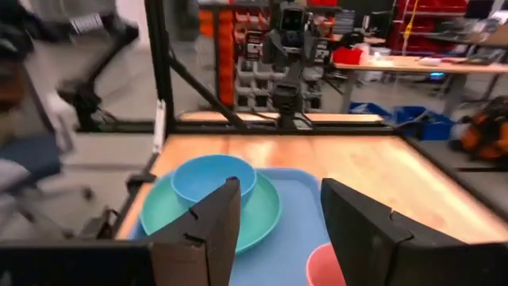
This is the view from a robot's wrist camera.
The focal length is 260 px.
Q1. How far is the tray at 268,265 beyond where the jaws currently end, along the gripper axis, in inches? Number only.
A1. 8.2

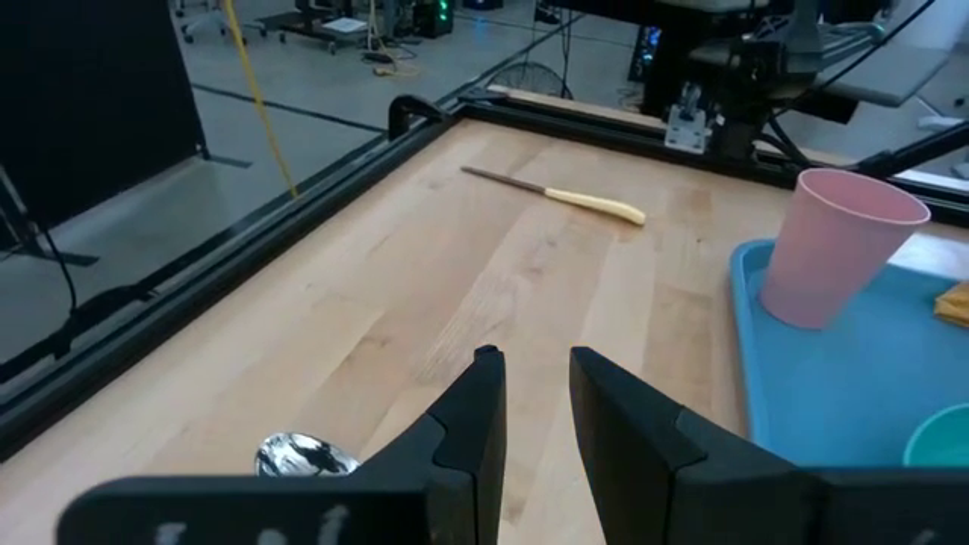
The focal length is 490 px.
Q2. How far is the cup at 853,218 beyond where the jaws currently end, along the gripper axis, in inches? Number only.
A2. 8.6

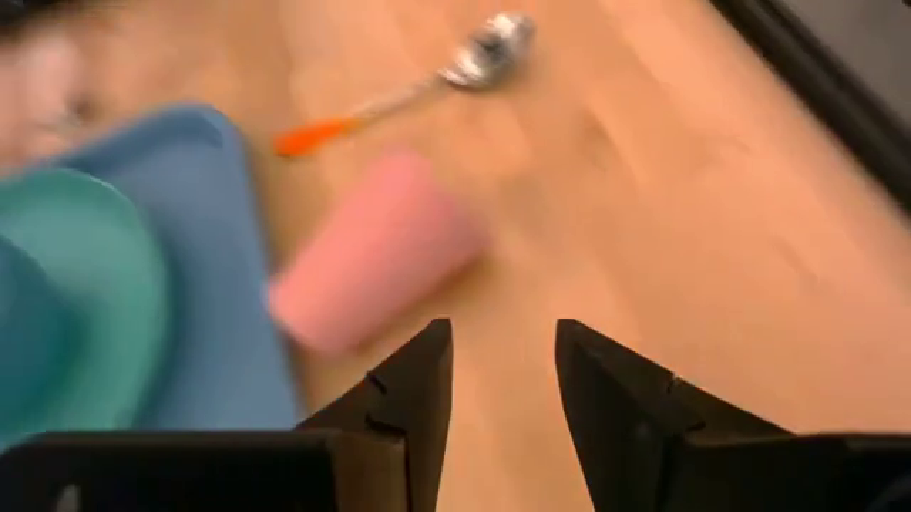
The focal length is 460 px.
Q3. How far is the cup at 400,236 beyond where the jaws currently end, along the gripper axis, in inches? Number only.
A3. 5.7

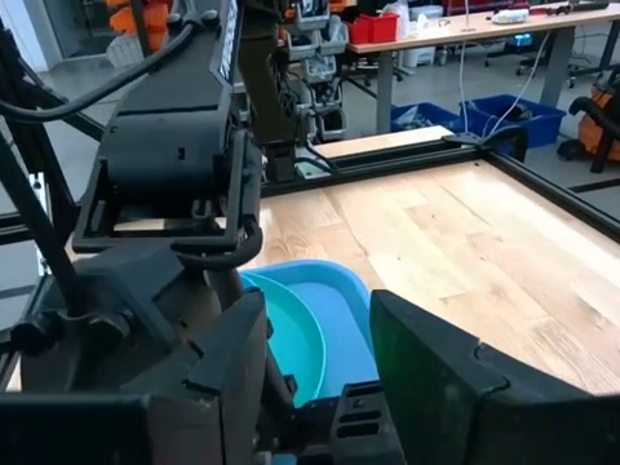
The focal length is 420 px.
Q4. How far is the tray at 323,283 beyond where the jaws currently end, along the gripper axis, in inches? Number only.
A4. 13.8

